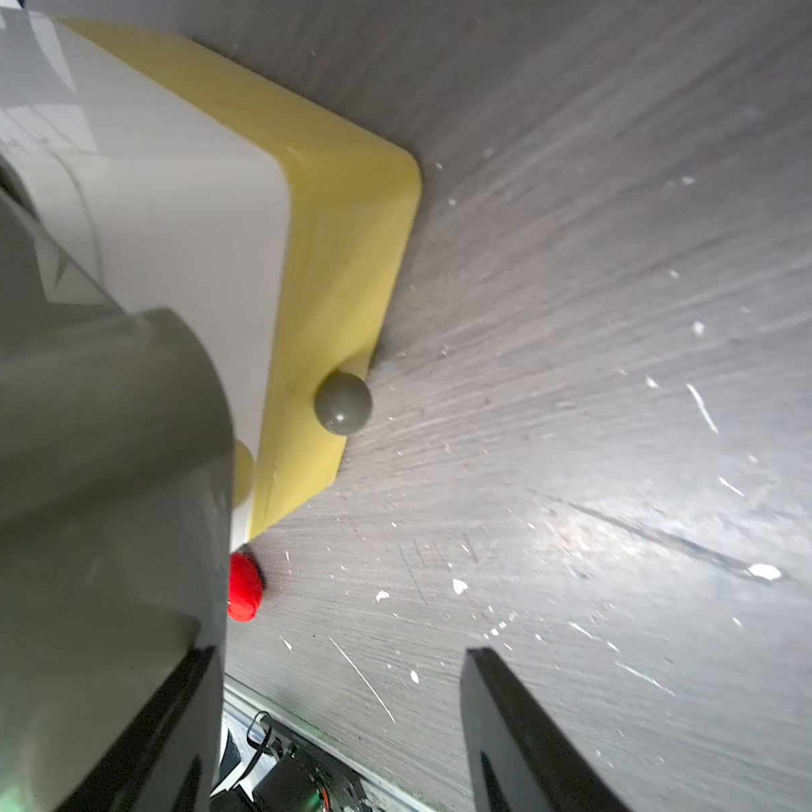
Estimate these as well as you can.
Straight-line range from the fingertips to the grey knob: 5.1 in.
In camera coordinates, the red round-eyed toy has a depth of 17.2 in.
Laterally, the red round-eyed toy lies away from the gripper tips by 4.1 in to the left.
